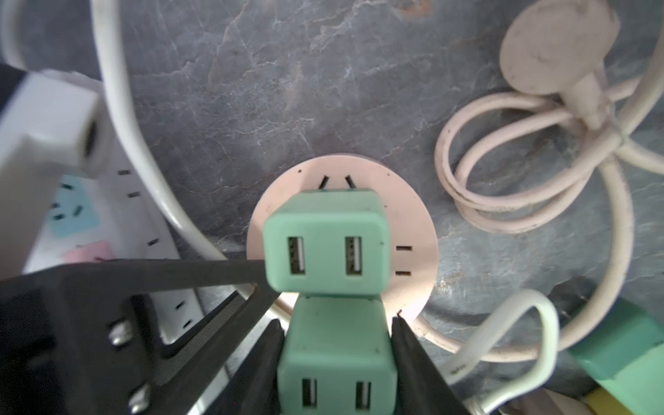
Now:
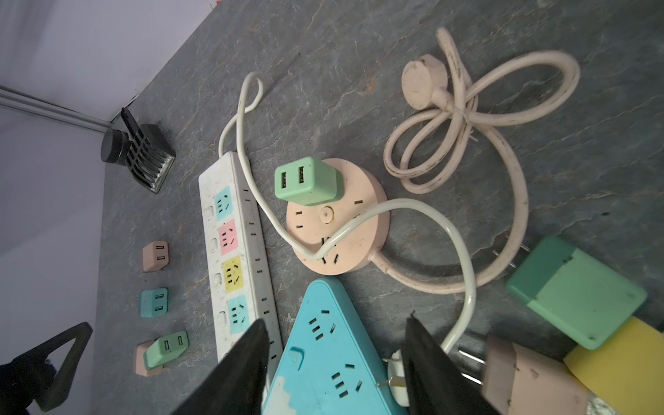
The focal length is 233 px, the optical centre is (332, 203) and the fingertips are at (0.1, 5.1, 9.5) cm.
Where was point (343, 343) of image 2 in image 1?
out of view
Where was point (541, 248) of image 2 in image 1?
[635, 329]
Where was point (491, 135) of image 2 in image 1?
[611, 171]
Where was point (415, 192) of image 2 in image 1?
[482, 228]
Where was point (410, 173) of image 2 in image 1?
[492, 207]
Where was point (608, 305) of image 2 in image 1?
out of view
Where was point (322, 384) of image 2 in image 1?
out of view
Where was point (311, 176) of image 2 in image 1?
[384, 270]
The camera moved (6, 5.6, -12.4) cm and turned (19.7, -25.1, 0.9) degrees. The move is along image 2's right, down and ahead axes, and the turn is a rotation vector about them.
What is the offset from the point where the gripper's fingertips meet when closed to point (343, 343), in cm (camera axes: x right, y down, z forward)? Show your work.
In image 1: out of view, so can't triangulate
Depth ≈ 19.1 cm
Right of the camera ≈ 0.9 cm
Down from the camera ≈ 10.8 cm
Offset = (right, down, depth) − fingertips = (0.9, 10.8, 19.1) − (0.1, 5.1, 9.5) = (0.8, 5.7, 9.6) cm
Would the fingertips close on that exact spot? no
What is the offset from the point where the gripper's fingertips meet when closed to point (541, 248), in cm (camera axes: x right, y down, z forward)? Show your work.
In image 1: (635, 329)
Lens distortion: small
Without the rotation = (635, 329) rotated by (-19.7, 25.1, -0.9) degrees = (3067, 1457)
Parallax in x = 3067 − 541 = 2526 px
Pixels from centre = 3067 − 332 = 2735 px
Depth = (focal length × move right − pixels from centre × move ahead) ÷ parallax = (233 × 6 − 2735 × (-12.4)) ÷ 2526 = (1398 − (-33914)) ÷ 2526 = 35312 ÷ 2526 = 14.0 cm
Right of the camera ≈ 12.6 cm
Down from the camera ≈ 2.5 cm
Offset = (right, down, depth) − fingertips = (12.6, 2.5, 14.0) − (0.1, 5.1, 9.5) = (12.5, -2.6, 4.5) cm
Would the fingertips close on that exact spot? no
